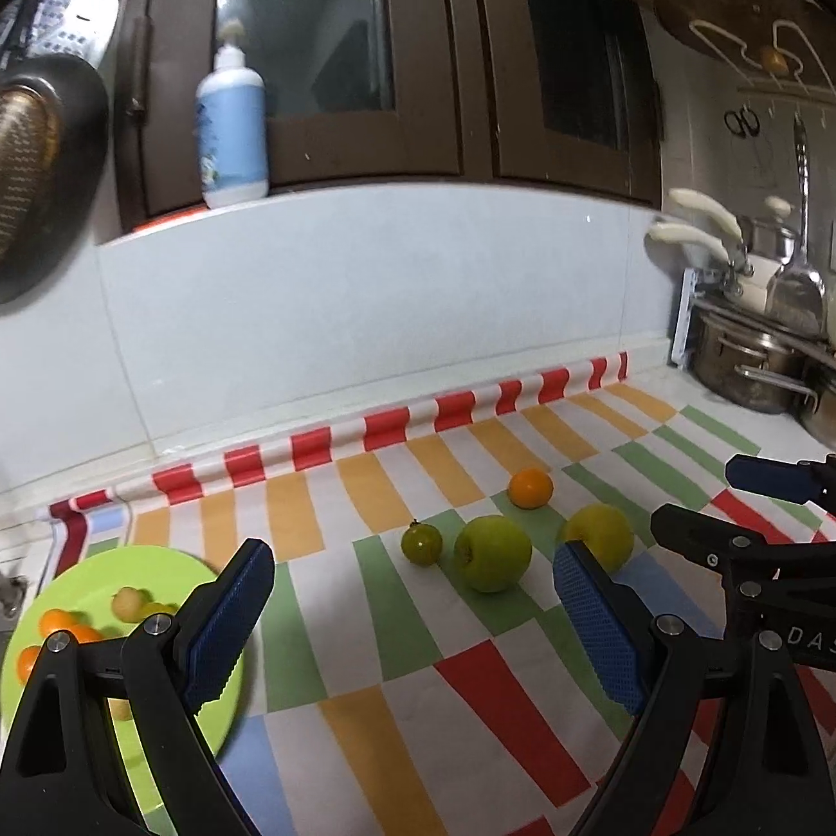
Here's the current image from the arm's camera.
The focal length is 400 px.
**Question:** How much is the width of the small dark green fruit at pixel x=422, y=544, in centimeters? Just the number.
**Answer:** 2.9

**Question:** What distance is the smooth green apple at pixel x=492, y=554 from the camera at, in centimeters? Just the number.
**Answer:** 22.2

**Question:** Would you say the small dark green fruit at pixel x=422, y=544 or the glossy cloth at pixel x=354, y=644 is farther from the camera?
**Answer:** small dark green fruit

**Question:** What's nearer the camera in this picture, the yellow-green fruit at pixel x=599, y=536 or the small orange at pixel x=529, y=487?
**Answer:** yellow-green fruit

